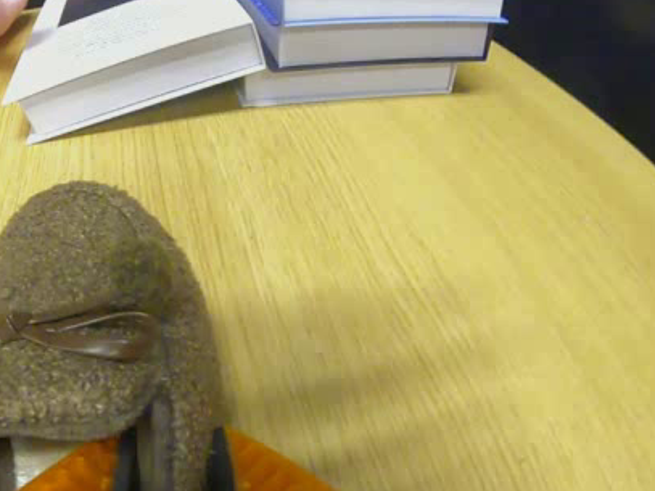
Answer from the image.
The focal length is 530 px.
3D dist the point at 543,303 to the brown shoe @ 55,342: 19.7 centimeters.
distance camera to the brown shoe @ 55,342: 11.1 centimeters.
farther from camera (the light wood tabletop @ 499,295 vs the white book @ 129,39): The white book.
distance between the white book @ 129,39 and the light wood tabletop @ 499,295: 27.2 centimeters.
